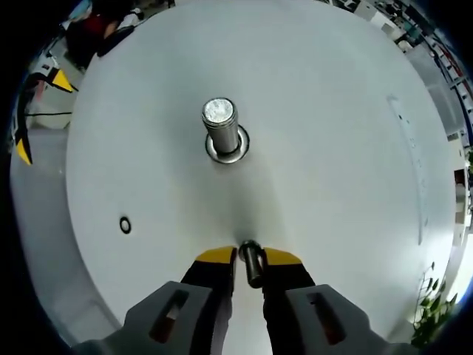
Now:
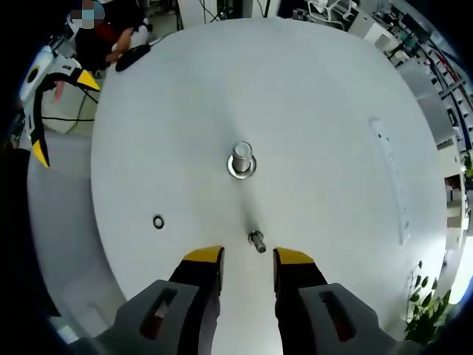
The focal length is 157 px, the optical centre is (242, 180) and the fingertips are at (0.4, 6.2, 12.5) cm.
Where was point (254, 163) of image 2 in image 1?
[246, 142]
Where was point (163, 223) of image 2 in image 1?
[129, 226]
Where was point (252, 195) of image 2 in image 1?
[245, 187]
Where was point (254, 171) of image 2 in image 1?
[246, 153]
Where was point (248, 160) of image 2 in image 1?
[235, 135]
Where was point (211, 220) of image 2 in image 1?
[188, 222]
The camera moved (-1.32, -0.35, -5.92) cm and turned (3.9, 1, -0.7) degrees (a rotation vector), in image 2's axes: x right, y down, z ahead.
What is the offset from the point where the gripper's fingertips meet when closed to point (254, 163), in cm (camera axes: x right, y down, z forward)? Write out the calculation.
Match in image 1: (246, 142)
Lens distortion: small
With the camera's turn undone = (246, 142) rotated by (-3.9, -1, 0.7) degrees = (244, 153)
Disparity in x = 244 - 254 = -10 px
Pixels from centre = 244 - 242 = 2 px
Depth = (focal length * move right - pixels from centre * move ahead) / disparity = (157 * (-1.32) - 2 * (-5.92)) / (-10) = (-207.24 - (-11.84)) / (-10) = -195.4 / (-10) = 19.5 cm
Right of the camera = (x - centre x) * depth / focal length = (254 - 242) * 19.5 / 157 = 1.5 cm
Down from the camera = (y - centre y) * depth / focal length = (163 - 180) * 19.5 / 157 = -2.1 cm
From the fingertips = (right, down, depth) - fingertips = (1.5, -2.1, 19.5) - (0.4, 6.2, 12.5) = (1.1, -8.3, 7.0) cm
Between the fingers? no
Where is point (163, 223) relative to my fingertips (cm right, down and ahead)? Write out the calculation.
Match in image 1: (129, 226)
Lens distortion: too large to triangulate
Depth by eye ≈ 19.1 cm
Right of the camera ≈ -10.9 cm
Down from the camera ≈ 5.9 cm
From the fingertips = (right, down, depth) - fingertips = (-10.9, 5.9, 19.1) - (0.4, 6.2, 12.5) = (-11.3, -0.3, 6.6) cm
Between the fingers? no
